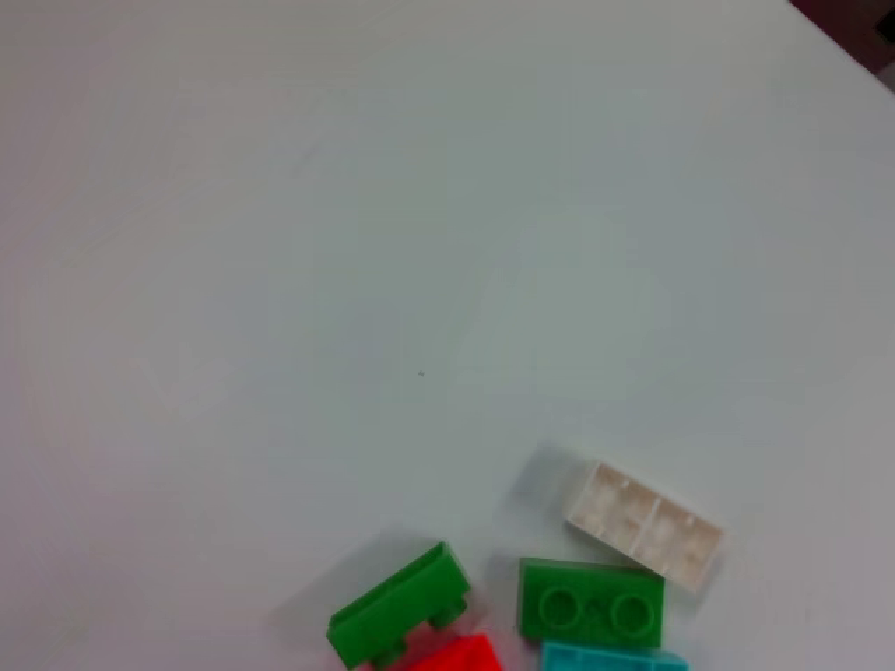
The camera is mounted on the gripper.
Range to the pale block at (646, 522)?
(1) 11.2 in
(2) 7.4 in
2
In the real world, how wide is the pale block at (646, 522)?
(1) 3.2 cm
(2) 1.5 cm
2
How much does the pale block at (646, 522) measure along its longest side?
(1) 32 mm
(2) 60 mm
1
